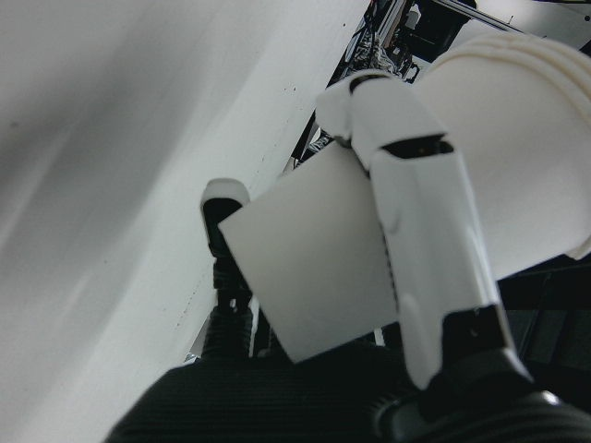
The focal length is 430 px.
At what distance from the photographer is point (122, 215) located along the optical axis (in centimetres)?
18.8

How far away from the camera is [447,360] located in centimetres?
7.3

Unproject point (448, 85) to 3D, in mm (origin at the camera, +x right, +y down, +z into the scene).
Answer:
(41, -38, 117)

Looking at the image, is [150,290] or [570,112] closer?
[570,112]

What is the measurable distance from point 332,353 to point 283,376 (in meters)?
0.018

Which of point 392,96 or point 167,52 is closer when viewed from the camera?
point 392,96

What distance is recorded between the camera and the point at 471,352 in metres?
0.072

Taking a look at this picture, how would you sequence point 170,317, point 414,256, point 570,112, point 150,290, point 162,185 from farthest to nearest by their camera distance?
point 170,317 → point 150,290 → point 162,185 → point 570,112 → point 414,256

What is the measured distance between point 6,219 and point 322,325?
3.70 inches

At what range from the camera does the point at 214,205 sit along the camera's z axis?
14.9 centimetres

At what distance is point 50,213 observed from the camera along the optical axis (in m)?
0.139

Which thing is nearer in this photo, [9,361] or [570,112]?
[570,112]

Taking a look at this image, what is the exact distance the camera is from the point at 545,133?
10.2 cm

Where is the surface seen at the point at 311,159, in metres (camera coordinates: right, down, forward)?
(0.004, -0.019, 0.122)

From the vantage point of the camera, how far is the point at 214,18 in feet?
0.610

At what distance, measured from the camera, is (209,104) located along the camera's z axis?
8.82 inches

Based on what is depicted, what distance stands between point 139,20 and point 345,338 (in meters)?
0.117

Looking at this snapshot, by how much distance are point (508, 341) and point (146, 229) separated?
186 mm

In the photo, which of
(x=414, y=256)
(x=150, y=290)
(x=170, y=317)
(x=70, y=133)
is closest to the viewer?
(x=414, y=256)

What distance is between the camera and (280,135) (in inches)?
17.17

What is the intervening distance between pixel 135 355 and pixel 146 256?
105mm

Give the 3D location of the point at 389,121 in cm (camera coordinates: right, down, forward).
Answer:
(1.9, -2.1, 8.8)

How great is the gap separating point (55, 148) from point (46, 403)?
0.138m
